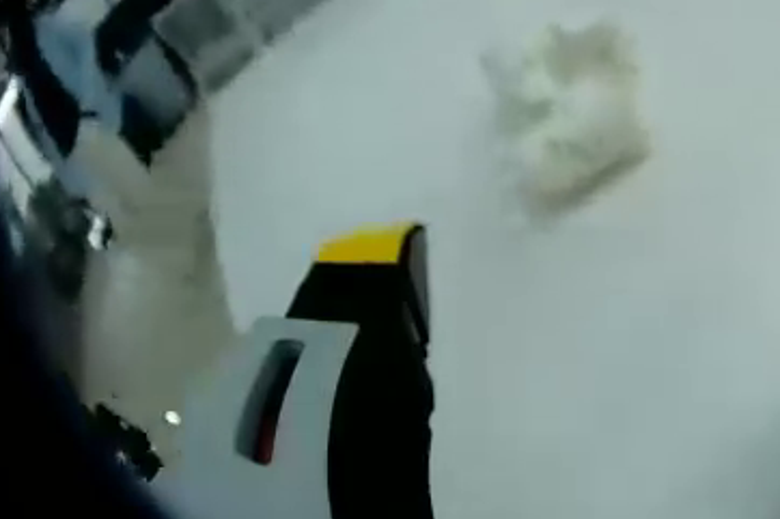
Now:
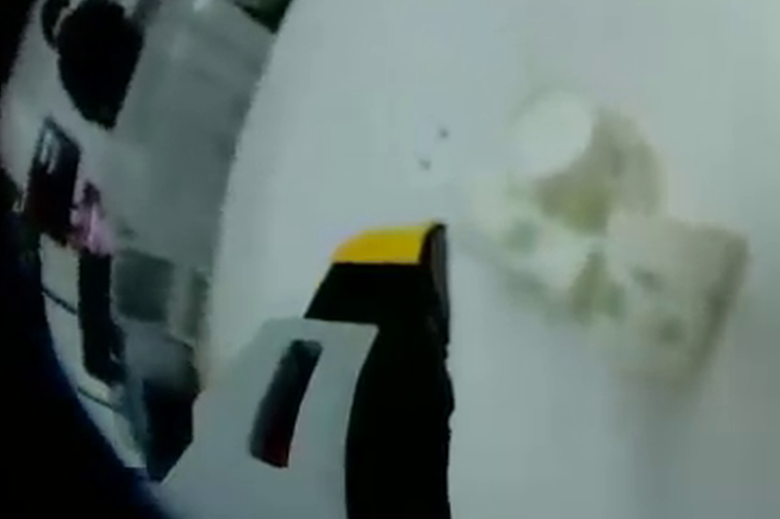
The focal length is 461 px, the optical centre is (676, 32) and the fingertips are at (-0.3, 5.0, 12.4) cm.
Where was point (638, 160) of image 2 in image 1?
[619, 65]
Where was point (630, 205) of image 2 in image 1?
[595, 79]
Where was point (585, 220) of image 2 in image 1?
[565, 77]
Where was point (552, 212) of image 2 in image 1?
[550, 65]
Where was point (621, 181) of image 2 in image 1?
[600, 68]
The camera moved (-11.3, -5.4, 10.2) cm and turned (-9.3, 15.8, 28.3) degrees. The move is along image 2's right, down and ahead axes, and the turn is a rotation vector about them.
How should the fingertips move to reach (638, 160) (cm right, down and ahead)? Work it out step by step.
Same point in image 1: (619, 65)
Lens distortion: small
Corrected for the turn = (619, 65) rotated by (9.3, -15.8, -28.3) degrees = (493, 49)
Disparity in x = 493 − 638 = -145 px
Pixels from centre = 493 − 676 = -183 px
Depth = (focal length × move right − pixels from centre × move ahead) / disparity = (461 × (-11.3) − (-183) × 10.2) / (-145) = (-5209.3 − (-1866.6)) / (-145) = -3342.7 / (-145) = 23.1 cm
Right of the camera ≈ -1.9 cm
Down from the camera ≈ 6.6 cm
Offset = (right, down, depth) − fingertips = (-1.9, 6.6, 23.1) − (-0.3, 5.0, 12.4) = (-1.6, 1.6, 10.7) cm
Between the fingers? no
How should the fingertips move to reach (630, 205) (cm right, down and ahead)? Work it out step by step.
Same point in image 1: (595, 79)
Lens distortion: small
Corrected for the turn = (595, 79) rotated by (9.3, -15.8, -28.3) degrees = (477, 75)
Disparity in x = 477 − 630 = -153 px
Pixels from centre = 477 − 676 = -199 px
Depth = (focal length × move right − pixels from centre × move ahead) / disparity = (461 × (-11.3) − (-199) × 10.2) / (-153) = (-5209.3 − (-2029.8)) / (-153) = -3179.5 / (-153) = 20.8 cm
Right of the camera ≈ -2.2 cm
Down from the camera ≈ 8.3 cm
Offset = (right, down, depth) − fingertips = (-2.2, 8.3, 20.8) − (-0.3, 5.0, 12.4) = (-1.9, 3.3, 8.4) cm
Between the fingers? no
